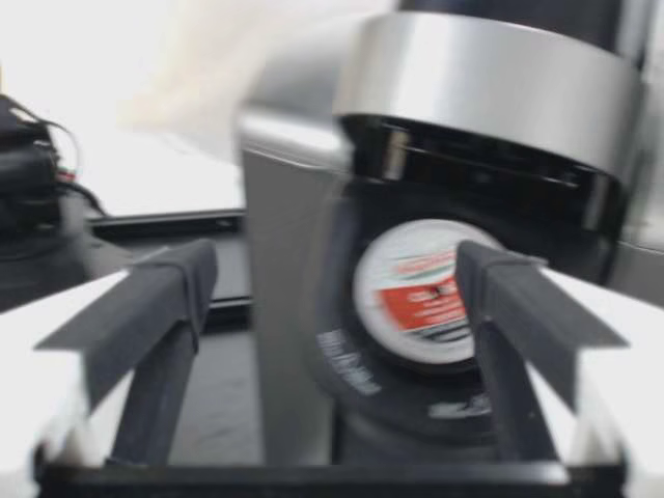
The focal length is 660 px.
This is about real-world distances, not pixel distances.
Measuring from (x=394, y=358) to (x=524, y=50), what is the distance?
102 mm

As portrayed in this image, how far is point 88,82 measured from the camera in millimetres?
871

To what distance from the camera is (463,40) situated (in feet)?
0.606

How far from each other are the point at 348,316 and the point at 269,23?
2.168 feet

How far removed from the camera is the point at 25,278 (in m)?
0.524

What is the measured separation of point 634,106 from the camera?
7.76 inches

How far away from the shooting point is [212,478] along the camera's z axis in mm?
59

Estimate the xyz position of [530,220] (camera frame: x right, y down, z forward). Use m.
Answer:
(0.072, -0.014, 0.236)

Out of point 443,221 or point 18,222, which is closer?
point 443,221

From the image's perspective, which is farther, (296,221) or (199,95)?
(199,95)

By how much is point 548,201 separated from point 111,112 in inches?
30.32

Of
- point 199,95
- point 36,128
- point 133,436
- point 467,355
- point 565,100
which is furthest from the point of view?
point 199,95

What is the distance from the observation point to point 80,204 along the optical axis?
0.607 meters

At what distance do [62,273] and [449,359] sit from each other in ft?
1.401

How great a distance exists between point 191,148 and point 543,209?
730mm

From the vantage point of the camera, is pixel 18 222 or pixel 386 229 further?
pixel 18 222

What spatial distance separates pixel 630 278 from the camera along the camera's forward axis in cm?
27.2

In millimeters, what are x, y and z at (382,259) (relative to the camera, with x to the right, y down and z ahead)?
(18, 0, 224)

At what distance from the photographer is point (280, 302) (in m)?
0.347

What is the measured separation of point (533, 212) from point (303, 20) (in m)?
0.632

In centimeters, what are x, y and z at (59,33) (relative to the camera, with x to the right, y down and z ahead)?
(-34.1, -28.5, 83.5)

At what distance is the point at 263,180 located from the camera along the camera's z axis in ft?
1.010

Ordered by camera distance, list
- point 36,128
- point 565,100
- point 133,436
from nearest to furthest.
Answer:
point 133,436 → point 565,100 → point 36,128
